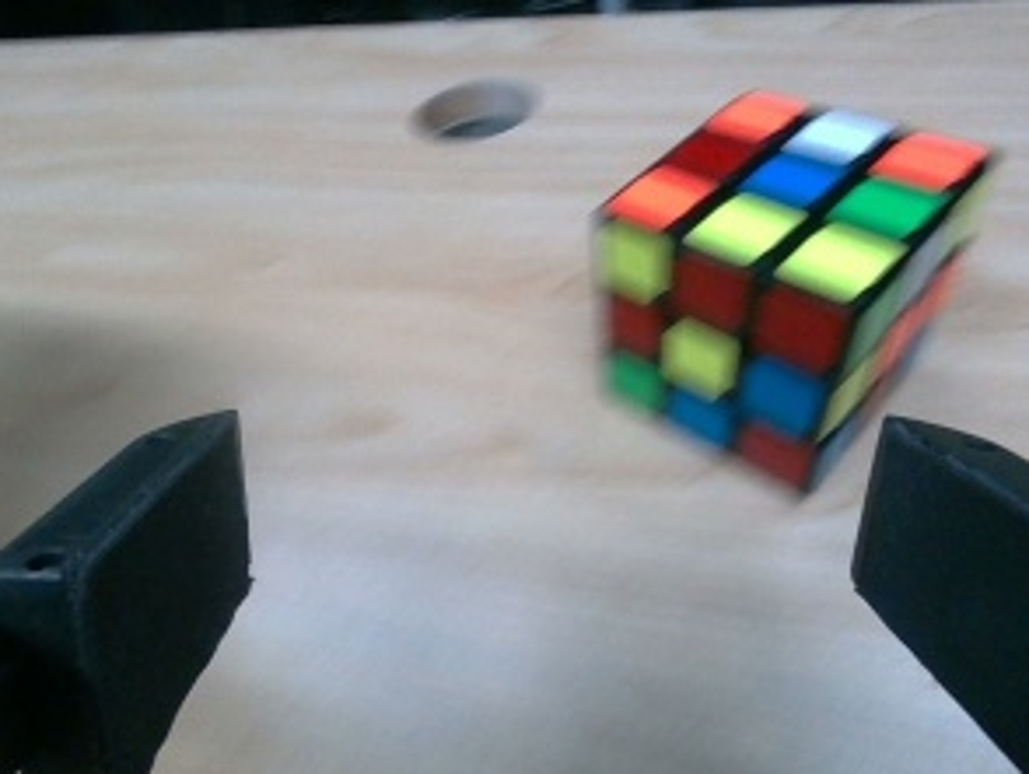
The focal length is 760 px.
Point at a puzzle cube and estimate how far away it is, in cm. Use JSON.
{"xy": [782, 239], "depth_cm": 13.9}
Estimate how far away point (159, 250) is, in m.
0.276
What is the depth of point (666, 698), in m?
0.144
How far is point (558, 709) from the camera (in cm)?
14.6
